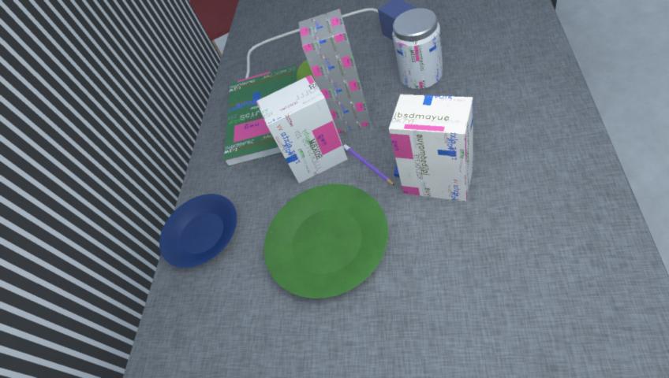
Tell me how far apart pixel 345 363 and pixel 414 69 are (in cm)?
51.9

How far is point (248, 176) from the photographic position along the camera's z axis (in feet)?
2.681

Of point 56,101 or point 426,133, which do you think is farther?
point 56,101

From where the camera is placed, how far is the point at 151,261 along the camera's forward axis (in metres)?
1.109

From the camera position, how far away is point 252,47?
105.5 centimetres

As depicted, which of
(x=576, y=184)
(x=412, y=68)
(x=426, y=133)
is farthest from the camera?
(x=412, y=68)

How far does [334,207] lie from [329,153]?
98 mm

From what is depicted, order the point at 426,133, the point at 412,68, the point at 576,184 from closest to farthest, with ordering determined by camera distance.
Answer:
the point at 426,133 < the point at 576,184 < the point at 412,68

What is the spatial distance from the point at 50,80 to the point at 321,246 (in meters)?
0.664

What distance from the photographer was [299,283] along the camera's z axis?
2.123ft

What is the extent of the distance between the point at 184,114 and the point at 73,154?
0.461 meters

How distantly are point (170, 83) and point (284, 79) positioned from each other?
52.5 cm

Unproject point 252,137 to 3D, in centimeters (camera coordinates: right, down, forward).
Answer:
(-16.1, -10.2, 84.8)

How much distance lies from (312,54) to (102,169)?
1.989 ft

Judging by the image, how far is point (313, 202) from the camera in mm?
729

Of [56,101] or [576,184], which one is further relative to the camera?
[56,101]

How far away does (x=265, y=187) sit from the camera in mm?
791

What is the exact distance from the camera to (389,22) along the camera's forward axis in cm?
90.5

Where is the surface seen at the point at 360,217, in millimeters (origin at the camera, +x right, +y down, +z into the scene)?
(42, 46, 692)

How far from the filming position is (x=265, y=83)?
36.92 inches

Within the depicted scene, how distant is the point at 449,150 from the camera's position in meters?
0.579

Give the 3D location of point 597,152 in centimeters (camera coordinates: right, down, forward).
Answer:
(40.3, -5.6, 65.8)

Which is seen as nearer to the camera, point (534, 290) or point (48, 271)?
point (534, 290)
